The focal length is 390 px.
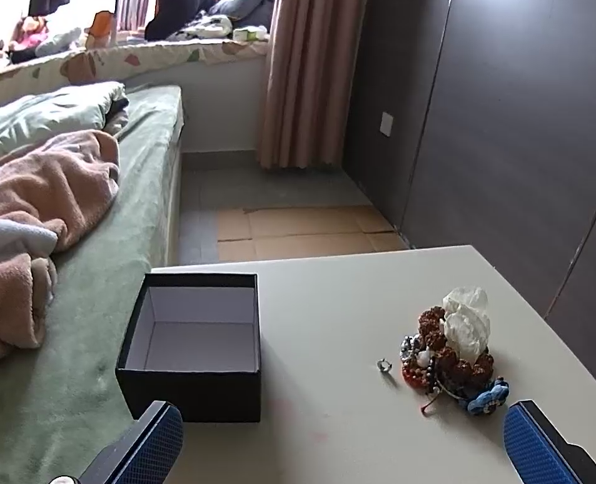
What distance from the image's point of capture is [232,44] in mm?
1593

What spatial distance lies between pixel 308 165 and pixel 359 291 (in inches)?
59.56

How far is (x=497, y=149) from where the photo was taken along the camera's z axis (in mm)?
897

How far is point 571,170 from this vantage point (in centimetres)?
66.3

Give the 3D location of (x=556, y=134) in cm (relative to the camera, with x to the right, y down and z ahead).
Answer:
(56.2, -26.2, 69.4)

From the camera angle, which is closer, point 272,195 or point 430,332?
point 430,332

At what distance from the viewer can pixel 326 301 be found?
0.403 meters

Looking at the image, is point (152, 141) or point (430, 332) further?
point (152, 141)

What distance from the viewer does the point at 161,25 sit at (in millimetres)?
1643

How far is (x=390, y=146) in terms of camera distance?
1.474 metres

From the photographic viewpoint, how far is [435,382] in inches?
11.79

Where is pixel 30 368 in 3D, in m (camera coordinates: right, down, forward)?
(-0.255, 0.106, 0.284)

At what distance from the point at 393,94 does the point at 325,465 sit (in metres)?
1.447

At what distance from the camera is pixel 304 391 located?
299mm

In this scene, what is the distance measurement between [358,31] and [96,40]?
1.240m

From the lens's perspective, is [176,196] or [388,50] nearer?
[176,196]

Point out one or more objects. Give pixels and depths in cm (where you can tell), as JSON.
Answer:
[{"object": "bed", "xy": [62, 383], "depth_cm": 27.6}, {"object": "dark wardrobe", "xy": [589, 105], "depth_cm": 59.4}, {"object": "white translucent pouch", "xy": [466, 322], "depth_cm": 32.1}, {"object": "small silver ring", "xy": [384, 365]}, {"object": "white table", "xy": [339, 482], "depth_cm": 22.9}]

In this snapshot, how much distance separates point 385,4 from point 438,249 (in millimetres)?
1399
